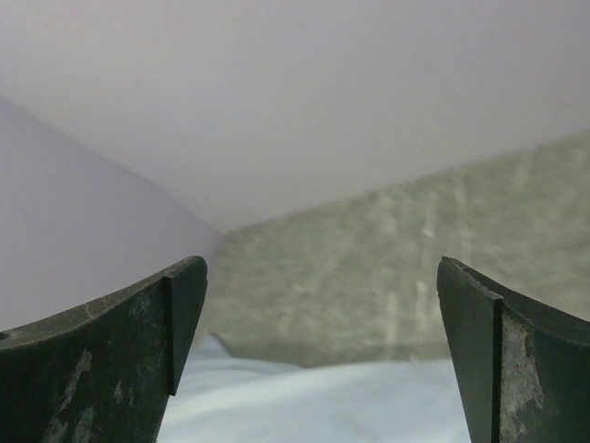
Verify: the surface at (560,371) has smaller depth from the camera than the surface at (433,307).
A) Yes B) No
A)
Tell me the distance from the viewpoint to the surface at (418,109).
A) 18 in B) 9 in
A)
The surface at (38,420) or the surface at (104,256), which one's closer?
A) the surface at (104,256) B) the surface at (38,420)
B)
I'm wondering how far the surface at (560,371) is from the surface at (104,256).
A) 31 in B) 44 in
A)
distance from camera to the surface at (186,69)?
A) 38 in B) 11 in C) 20 in D) 6 in
C)
